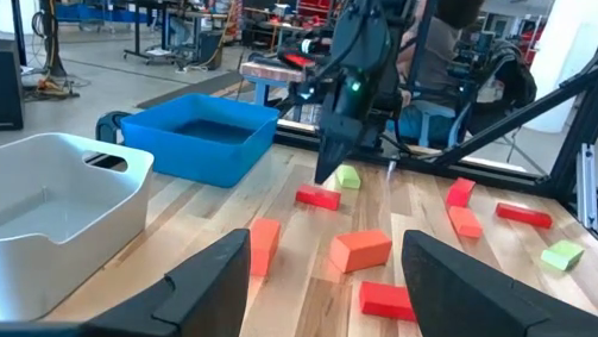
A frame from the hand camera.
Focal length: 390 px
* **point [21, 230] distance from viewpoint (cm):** 38.3
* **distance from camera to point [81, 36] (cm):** 522.6
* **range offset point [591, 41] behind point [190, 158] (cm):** 325.6
